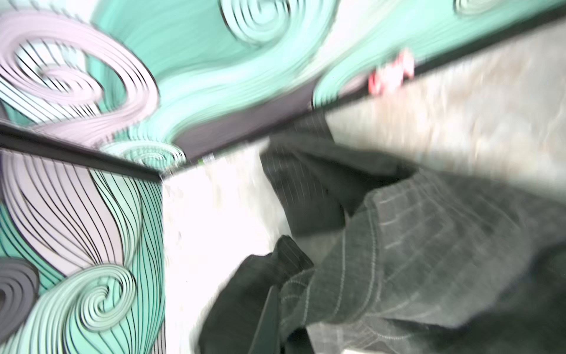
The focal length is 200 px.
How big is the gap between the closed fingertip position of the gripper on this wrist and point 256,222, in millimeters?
312

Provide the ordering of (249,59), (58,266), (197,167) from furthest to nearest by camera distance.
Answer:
(197,167) → (58,266) → (249,59)

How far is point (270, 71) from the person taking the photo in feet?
1.081

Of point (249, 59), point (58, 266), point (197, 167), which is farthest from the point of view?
point (197, 167)

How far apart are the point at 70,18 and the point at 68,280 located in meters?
0.386

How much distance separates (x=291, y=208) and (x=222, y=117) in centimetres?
22.3

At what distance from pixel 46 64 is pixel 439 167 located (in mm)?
558

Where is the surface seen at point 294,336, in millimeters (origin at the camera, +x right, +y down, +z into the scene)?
(5, 47, 64)

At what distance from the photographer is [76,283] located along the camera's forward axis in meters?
0.359

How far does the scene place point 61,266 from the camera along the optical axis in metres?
0.347

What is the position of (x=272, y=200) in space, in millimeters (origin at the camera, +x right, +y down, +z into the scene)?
(-15, 38, 398)

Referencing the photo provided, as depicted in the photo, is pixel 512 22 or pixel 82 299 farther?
pixel 82 299

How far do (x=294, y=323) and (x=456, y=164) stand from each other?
354 millimetres

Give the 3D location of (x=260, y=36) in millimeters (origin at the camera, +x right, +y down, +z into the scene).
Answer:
(-27, -187, 275)

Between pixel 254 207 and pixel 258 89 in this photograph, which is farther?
pixel 254 207

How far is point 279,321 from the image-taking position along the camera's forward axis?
0.073m

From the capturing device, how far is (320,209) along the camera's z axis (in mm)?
343

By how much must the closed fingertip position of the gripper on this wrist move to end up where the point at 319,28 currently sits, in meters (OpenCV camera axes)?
(0.058, -0.252, 0.187)

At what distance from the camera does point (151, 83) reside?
30.9 centimetres

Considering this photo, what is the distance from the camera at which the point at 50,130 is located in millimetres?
347

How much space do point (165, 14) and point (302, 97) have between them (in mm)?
243

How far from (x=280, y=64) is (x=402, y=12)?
183mm

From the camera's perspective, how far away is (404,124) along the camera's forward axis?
0.338m

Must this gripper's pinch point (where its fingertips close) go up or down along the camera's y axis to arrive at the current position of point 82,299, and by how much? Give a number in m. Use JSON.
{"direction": "down", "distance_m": 0.151}

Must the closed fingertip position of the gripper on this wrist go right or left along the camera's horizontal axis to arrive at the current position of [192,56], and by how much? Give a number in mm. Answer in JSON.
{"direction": "left", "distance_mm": 124}

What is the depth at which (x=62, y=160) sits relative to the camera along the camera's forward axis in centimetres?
37.7
